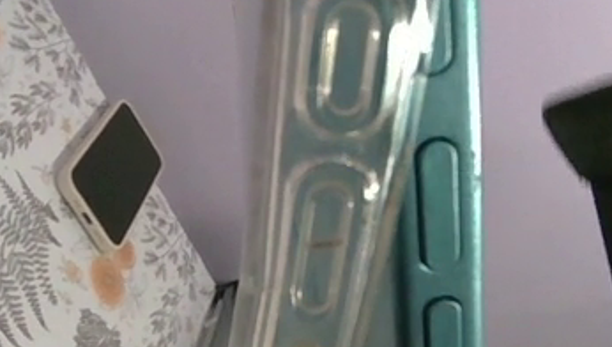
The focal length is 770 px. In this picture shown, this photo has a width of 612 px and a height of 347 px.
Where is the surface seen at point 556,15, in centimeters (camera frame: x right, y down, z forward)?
(21.0, -13.4, 66.1)

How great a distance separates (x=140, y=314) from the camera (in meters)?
0.60

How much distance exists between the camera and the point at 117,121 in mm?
640

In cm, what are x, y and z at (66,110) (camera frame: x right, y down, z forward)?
(-19.1, -5.0, 59.7)

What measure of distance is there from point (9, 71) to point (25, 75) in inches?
0.61

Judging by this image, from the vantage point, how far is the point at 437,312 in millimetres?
65

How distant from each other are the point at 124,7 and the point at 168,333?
0.29 meters

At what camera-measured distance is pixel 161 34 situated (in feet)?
2.28

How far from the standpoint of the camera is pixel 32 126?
1.788 feet

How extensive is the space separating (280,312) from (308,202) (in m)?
0.01

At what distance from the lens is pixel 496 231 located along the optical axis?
0.76m

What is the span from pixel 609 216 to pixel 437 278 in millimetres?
139

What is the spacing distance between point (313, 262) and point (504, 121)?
2.210 feet

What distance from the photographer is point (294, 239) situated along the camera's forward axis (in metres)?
0.06

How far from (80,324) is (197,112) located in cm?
26.9

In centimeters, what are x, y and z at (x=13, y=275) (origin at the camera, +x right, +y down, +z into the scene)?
(-18.6, 6.4, 47.2)

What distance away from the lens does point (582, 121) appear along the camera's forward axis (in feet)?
0.47

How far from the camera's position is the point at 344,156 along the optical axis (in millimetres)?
58
